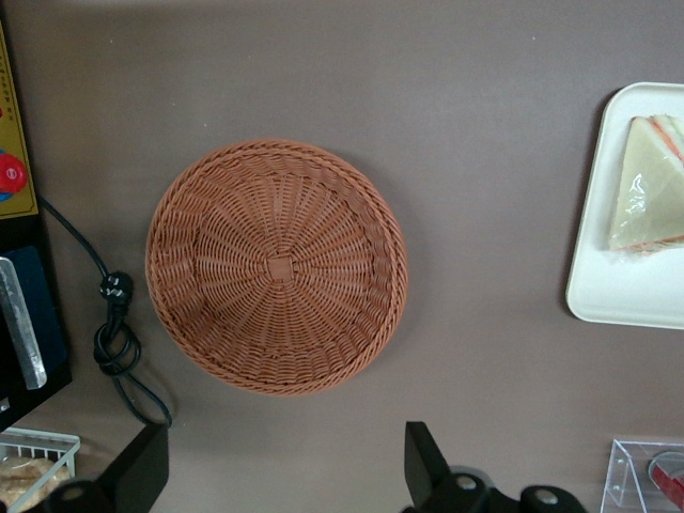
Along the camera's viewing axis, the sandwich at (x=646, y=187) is forty-six centimetres out.
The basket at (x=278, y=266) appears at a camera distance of fifty centimetres.
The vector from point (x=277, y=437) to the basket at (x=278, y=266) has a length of twenty-five centimetres.
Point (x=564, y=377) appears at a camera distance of fifty-two centimetres.
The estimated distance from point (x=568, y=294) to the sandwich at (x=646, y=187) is fourteen centimetres.
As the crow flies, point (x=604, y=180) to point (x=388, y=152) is twenty-four centimetres.
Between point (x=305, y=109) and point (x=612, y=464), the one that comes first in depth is point (x=305, y=109).
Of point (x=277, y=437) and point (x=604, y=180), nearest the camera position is point (x=604, y=180).
